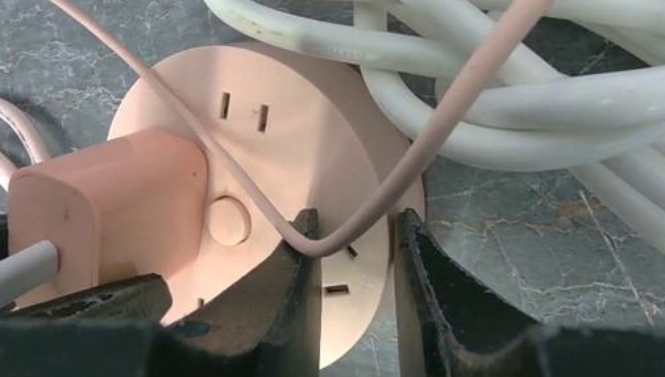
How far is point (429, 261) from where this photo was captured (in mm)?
105

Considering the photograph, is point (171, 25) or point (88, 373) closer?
point (88, 373)

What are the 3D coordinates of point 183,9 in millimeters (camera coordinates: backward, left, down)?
(-192, 50, -60)

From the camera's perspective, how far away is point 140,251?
14.9 centimetres

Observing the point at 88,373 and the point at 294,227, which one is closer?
the point at 88,373

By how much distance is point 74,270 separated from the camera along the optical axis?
5.37 inches

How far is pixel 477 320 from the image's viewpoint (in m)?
0.08

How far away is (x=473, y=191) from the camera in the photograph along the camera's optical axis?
0.16 metres

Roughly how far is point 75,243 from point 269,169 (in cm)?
5.0

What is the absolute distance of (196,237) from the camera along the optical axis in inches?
6.77

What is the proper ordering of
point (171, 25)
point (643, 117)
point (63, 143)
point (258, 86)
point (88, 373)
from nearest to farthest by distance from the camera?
1. point (88, 373)
2. point (643, 117)
3. point (258, 86)
4. point (171, 25)
5. point (63, 143)

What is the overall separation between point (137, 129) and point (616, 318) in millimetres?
147

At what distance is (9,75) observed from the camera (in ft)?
0.80

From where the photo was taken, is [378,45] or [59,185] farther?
[59,185]

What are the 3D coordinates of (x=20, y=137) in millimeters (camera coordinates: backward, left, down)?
(-241, 128, -21)

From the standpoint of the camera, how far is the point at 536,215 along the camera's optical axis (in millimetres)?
155

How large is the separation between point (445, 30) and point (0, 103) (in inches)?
8.42

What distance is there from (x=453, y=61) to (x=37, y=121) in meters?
0.20

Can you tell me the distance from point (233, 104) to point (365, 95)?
0.04 meters

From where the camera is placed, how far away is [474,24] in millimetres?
96

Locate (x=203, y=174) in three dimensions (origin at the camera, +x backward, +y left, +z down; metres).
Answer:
(-0.166, 0.037, -0.004)

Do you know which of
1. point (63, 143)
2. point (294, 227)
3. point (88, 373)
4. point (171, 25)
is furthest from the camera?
point (63, 143)
